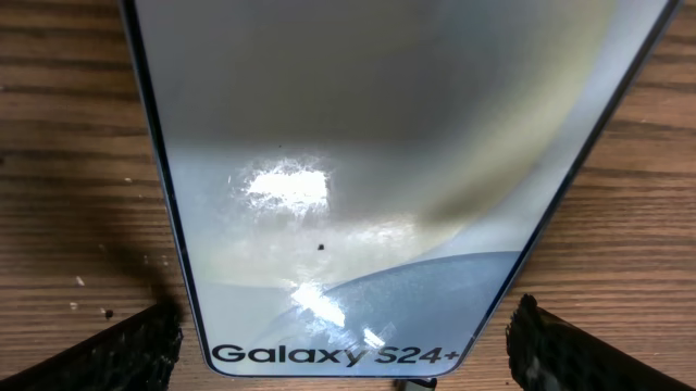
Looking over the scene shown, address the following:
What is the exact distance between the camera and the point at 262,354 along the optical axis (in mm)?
100

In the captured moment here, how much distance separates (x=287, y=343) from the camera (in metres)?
0.096

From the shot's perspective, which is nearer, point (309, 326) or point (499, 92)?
point (499, 92)

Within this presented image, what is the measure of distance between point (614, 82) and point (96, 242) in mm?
107

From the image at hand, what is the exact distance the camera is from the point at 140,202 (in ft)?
0.232

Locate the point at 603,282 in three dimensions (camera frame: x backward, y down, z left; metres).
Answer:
(-0.099, 0.024, -0.072)

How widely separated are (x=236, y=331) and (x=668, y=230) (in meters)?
0.114

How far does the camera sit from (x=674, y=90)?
6.4 centimetres

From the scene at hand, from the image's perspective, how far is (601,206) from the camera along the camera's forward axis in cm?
8.1

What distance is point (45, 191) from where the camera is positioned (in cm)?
6.8

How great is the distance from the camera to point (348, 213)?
0.241 ft

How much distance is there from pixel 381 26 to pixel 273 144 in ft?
0.087

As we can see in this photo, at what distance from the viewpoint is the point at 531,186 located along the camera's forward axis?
0.073 metres

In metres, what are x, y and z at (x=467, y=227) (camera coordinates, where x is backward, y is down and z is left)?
(-0.078, 0.007, -0.026)

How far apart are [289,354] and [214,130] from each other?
6.8 centimetres

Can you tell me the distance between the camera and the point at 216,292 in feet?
0.280

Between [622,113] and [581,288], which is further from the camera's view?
[581,288]

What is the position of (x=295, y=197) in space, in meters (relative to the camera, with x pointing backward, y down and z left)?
(-0.070, 0.000, 0.011)

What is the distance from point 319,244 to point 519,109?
0.157 feet

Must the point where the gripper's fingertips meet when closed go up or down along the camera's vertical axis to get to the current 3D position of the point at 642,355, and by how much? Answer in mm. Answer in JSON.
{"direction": "down", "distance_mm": 25}

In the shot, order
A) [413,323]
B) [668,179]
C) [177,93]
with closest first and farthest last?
[177,93] → [668,179] → [413,323]

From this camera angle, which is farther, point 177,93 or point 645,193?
point 645,193

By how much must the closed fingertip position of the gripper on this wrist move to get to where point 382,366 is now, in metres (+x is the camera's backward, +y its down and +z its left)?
(-0.013, 0.018, -0.011)

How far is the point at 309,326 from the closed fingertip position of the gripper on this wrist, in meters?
0.010

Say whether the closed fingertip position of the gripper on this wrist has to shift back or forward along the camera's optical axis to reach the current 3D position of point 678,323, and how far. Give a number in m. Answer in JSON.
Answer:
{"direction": "forward", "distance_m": 0.020}

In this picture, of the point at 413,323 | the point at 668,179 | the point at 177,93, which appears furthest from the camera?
the point at 413,323

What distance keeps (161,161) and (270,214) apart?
0.022m
